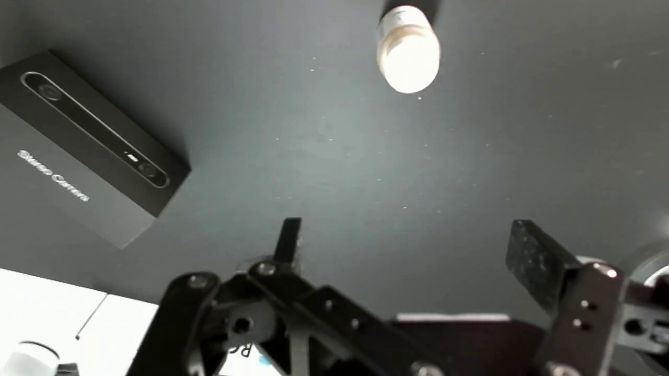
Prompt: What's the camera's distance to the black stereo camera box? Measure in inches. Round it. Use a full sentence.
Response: Relative to the camera, the black stereo camera box sits at a depth of 15 inches.

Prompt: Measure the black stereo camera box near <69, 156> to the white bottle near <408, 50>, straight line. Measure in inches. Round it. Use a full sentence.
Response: Taking depth into account, the black stereo camera box near <69, 156> and the white bottle near <408, 50> are 13 inches apart.

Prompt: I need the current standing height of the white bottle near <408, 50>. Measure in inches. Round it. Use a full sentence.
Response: The white bottle near <408, 50> rises 4 inches from the work surface.

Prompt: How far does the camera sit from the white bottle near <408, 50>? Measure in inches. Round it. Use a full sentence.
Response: The range from the camera to the white bottle near <408, 50> is 11 inches.

